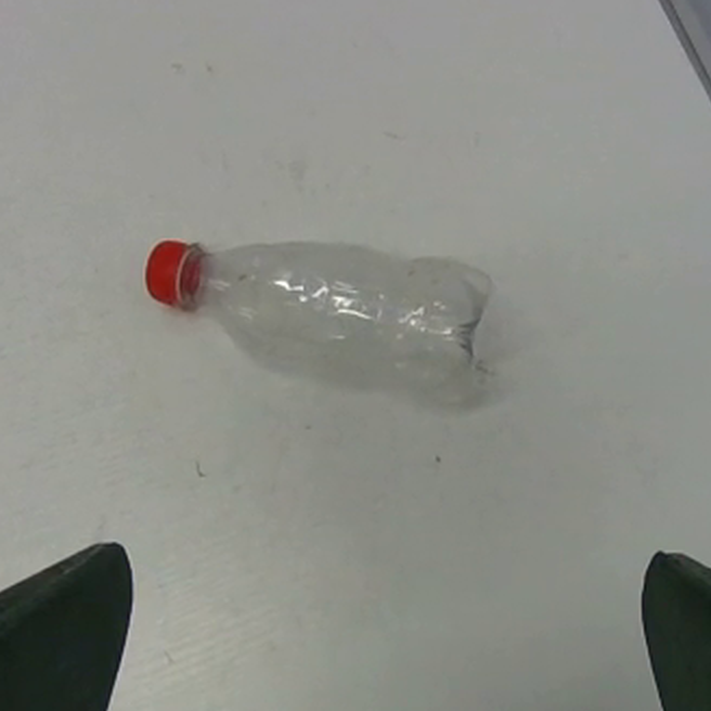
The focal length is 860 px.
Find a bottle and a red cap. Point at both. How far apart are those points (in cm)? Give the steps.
Bottle: at (343, 313), depth ≈ 36.8 cm
Red cap: at (174, 263), depth ≈ 39.1 cm
Gap in the image plane ≈ 8.4 cm
Depth gap = 39.1 - 36.8 = 2.3 cm
Distance = sqrt(gap in the image plane^2 + depth gap^2) = sqrt(8.4^2 + 2.3^2) = 8.7 cm
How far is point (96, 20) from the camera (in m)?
0.458
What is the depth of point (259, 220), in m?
0.434
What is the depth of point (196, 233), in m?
0.430
